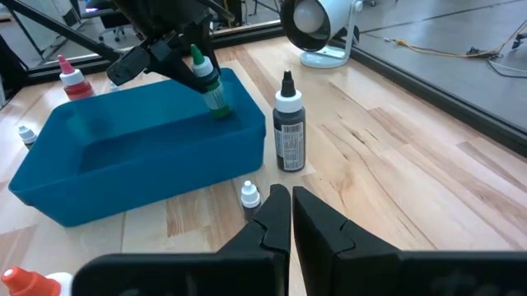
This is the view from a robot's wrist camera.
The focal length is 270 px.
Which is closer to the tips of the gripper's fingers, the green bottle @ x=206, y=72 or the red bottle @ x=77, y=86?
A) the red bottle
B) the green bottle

B

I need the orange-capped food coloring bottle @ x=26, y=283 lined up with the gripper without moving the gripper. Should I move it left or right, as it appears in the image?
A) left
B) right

B

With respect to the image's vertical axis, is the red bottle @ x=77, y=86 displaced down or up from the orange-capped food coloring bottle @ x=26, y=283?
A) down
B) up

B

